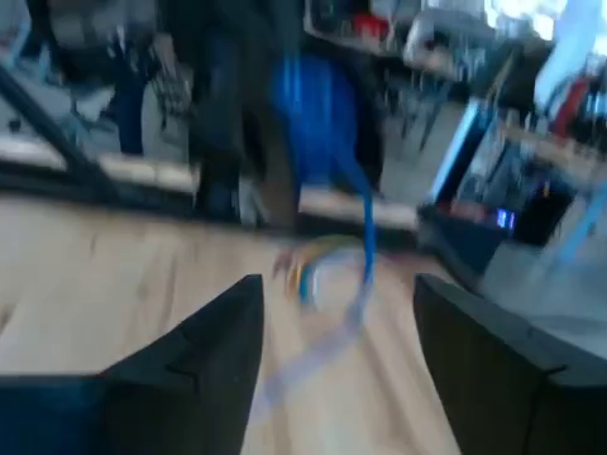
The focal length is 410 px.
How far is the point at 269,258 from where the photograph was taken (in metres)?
0.543

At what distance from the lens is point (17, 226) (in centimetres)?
45.4

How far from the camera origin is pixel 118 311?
386 mm

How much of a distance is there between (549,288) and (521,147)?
128.0 cm

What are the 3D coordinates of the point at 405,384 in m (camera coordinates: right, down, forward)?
(0.102, 0.158, 0.408)

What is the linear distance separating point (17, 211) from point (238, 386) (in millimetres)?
516

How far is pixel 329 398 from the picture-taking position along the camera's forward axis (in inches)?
14.40

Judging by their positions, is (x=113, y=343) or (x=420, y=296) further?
(x=113, y=343)

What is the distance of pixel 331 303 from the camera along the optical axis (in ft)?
1.613

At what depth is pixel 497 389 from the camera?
0.069 meters

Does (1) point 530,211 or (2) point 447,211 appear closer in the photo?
(2) point 447,211

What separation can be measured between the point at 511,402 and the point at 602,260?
13.559ft

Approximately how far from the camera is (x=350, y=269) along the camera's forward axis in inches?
22.62

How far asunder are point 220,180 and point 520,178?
3271 millimetres

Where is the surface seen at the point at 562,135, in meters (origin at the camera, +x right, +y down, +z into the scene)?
(2.177, -0.773, 3.392)

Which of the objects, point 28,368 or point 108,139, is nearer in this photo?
point 28,368

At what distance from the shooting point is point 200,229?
55.9 cm

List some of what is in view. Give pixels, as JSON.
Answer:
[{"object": "coil", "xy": [321, 103]}, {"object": "loose strand", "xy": [368, 240]}]
